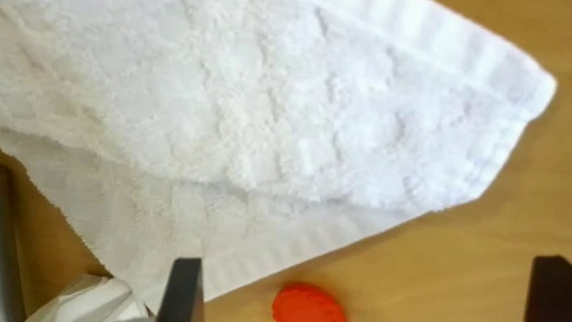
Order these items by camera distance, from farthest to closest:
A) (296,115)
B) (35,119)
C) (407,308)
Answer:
(407,308) → (35,119) → (296,115)

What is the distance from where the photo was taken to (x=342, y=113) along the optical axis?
0.174m

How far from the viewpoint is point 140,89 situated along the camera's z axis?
0.583 ft

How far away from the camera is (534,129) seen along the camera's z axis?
7.02 inches

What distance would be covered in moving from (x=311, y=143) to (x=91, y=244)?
0.139m

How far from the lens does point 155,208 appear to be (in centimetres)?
24.4

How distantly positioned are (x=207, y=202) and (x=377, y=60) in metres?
0.095

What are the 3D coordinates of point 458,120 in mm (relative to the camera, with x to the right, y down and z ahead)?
(45, -10, 164)

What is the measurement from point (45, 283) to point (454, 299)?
24.6cm

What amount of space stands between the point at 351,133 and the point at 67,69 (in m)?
0.083

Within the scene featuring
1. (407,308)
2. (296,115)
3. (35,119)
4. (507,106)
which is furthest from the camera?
(407,308)

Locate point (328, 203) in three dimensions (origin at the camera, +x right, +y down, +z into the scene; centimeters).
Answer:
(1.4, 1.5, 20.9)

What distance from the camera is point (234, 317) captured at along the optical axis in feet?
0.941

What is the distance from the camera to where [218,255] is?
0.794ft

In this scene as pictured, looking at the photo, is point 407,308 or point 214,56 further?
point 407,308

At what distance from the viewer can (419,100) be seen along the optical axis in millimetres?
165

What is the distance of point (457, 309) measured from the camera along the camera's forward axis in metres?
0.222

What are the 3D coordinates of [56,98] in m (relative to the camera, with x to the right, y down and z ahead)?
(-0.074, -0.020, 0.196)

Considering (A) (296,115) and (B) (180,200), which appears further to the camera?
(B) (180,200)

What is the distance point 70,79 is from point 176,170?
4.4cm

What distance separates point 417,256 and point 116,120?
0.114 m

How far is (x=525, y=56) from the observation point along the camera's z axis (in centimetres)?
15.6

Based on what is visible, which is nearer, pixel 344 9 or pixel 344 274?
pixel 344 9
